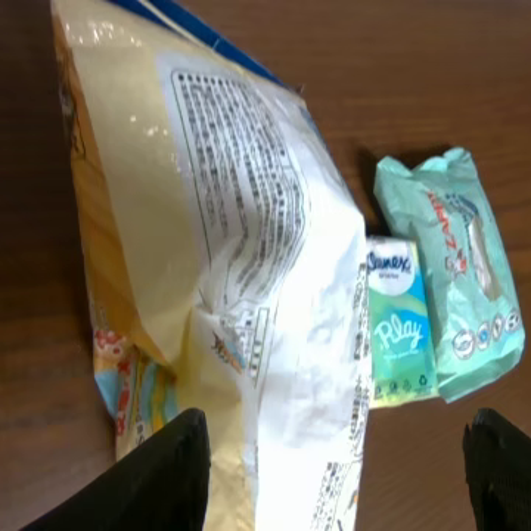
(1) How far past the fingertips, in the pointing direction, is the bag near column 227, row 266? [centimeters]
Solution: Approximately 5.2 centimeters.
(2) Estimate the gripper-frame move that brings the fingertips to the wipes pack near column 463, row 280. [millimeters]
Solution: In the end effector's own frame, reaching the wipes pack near column 463, row 280 takes a move of 63 millimeters right, 36 millimeters down and 133 millimeters forward.
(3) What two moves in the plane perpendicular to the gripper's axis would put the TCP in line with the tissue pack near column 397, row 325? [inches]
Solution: It's 1.1 inches right and 1.6 inches down in the gripper's frame.
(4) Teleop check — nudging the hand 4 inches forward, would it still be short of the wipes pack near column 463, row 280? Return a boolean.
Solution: true
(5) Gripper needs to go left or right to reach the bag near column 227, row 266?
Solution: Left.
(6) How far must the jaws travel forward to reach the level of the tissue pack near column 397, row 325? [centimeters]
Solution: About 10.4 centimeters.
